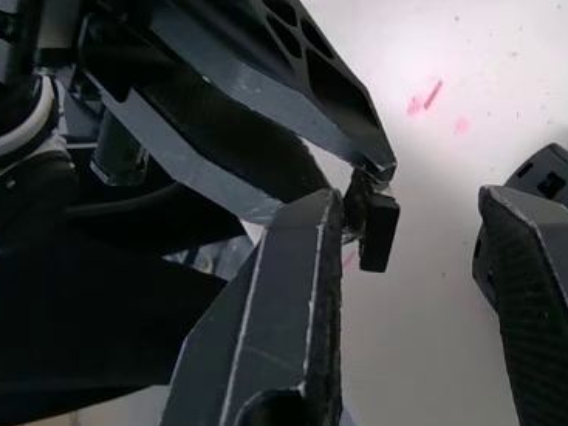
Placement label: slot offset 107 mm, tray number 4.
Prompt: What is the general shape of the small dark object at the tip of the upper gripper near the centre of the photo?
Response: It is roughly rectangular and block-like.

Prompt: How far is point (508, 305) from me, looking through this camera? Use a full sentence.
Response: The estimated depth of point (508, 305) from the camera is 8.3 cm.

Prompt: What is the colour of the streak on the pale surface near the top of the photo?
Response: Pinkish red

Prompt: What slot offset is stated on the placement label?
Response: The stated slot offset is 107 mm.

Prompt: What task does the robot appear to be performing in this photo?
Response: Robotic grippers appear to be handling a small dark object above a pale surface.

